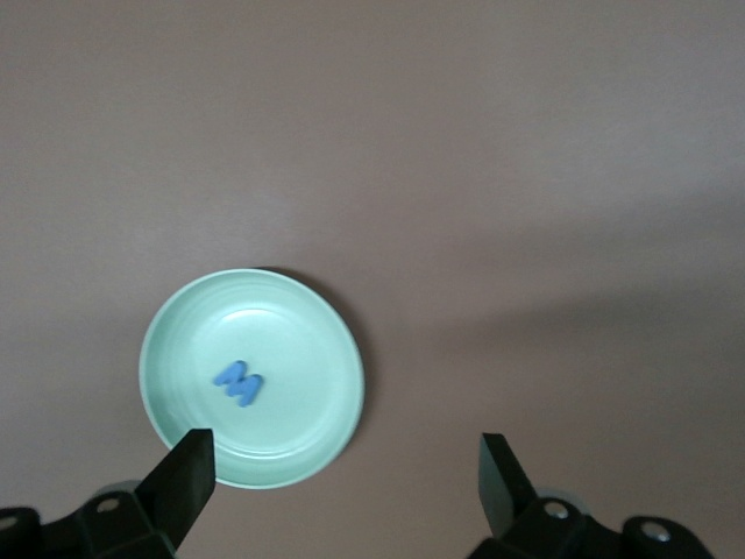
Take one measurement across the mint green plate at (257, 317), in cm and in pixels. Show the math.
True span ≈ 20.1 cm
Edges: (158, 311), (347, 441)
Apparent span = sqrt((347 - 158)^2 + (441 - 311)^2) = 229 px
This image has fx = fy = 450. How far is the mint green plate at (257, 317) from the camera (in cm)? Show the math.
Depth = focal length * true span / apparent span = 450 * 20.1 / 229 = 39.5 cm
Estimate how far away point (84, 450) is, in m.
0.442
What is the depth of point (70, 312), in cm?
42.7
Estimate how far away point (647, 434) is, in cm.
40.3
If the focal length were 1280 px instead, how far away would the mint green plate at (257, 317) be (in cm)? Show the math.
Depth = focal length * true span / apparent span = 1280 * 20.1 / 229 = 112.3 cm
